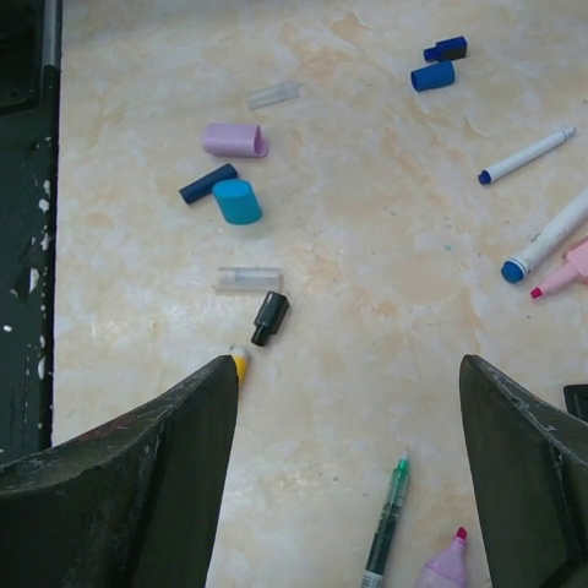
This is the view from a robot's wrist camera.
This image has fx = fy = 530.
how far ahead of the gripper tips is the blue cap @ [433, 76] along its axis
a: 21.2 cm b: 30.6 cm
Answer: b
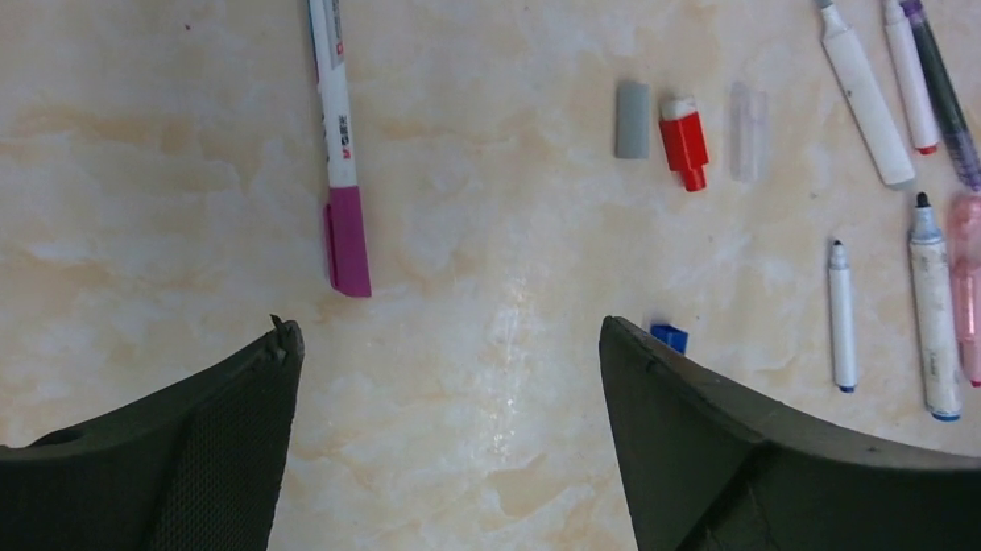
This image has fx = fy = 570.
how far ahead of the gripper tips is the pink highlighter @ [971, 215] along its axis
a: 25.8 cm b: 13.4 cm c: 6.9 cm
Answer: b
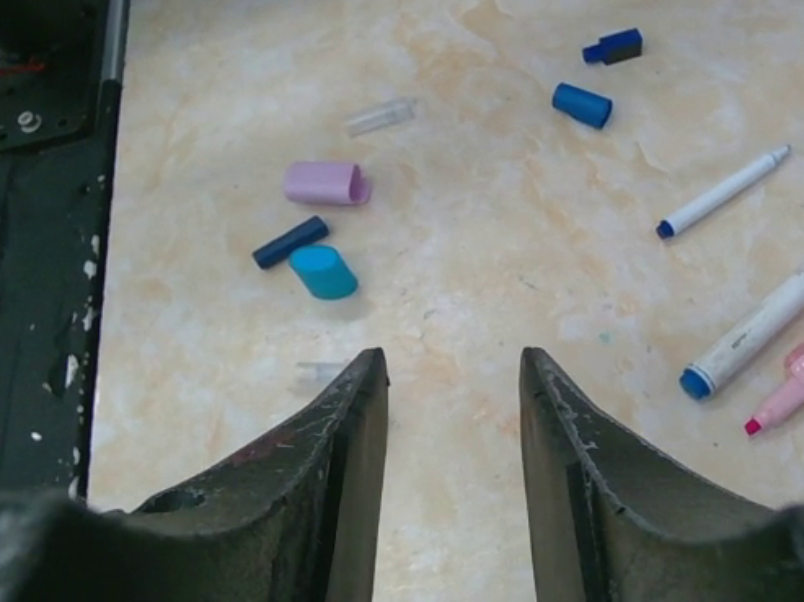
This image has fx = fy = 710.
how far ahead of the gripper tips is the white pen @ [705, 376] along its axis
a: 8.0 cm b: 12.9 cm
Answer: a
